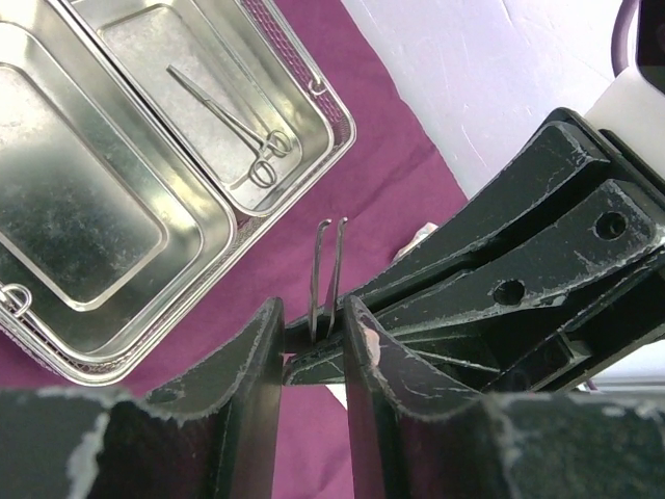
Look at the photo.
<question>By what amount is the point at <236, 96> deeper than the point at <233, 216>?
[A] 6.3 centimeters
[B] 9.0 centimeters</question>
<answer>B</answer>
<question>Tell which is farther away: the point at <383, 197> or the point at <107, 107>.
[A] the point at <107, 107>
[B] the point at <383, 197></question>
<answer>B</answer>
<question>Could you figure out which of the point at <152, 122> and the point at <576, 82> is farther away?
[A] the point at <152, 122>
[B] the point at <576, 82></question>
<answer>B</answer>
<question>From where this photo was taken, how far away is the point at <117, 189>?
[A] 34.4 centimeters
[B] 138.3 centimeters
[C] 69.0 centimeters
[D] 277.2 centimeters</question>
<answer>A</answer>
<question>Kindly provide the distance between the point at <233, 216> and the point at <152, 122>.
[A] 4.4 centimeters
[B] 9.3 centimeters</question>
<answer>B</answer>
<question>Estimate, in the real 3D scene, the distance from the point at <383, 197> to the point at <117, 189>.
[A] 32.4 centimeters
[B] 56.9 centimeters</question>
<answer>A</answer>
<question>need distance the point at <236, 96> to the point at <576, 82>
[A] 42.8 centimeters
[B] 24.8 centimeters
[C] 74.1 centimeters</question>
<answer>A</answer>
